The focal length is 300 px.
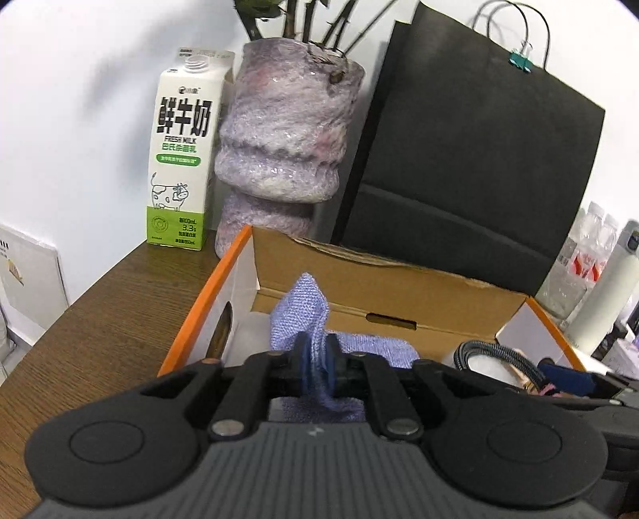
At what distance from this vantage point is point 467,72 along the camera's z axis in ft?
0.698

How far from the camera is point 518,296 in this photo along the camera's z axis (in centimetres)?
29.0

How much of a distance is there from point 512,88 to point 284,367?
0.320 meters

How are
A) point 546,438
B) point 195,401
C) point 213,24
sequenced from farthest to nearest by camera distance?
1. point 213,24
2. point 195,401
3. point 546,438

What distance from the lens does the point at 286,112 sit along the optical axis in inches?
8.97

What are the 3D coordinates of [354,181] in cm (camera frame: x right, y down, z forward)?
(3.6, -8.2, 27.5)

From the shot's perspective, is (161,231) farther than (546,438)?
Yes

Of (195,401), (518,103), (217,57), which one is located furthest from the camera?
(217,57)

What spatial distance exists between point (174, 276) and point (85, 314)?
10.4 centimetres

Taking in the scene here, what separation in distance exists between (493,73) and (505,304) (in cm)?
25.4

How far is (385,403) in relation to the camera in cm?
7.0

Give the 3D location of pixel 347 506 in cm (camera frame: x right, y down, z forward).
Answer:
(0.5, 3.9, 3.7)

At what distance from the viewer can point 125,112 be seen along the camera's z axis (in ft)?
1.134

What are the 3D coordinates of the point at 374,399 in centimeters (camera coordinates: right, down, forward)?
(1.5, 3.5, 7.2)

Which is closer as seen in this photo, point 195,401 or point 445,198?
point 195,401

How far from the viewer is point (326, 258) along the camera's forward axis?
27.7 cm

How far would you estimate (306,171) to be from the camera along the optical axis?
0.261 m

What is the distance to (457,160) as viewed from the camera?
9.85 inches

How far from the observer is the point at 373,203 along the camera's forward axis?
271mm

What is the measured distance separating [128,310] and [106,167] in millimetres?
322

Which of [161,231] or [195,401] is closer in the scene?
[195,401]

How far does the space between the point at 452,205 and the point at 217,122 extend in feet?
0.822

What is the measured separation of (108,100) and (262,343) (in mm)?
451
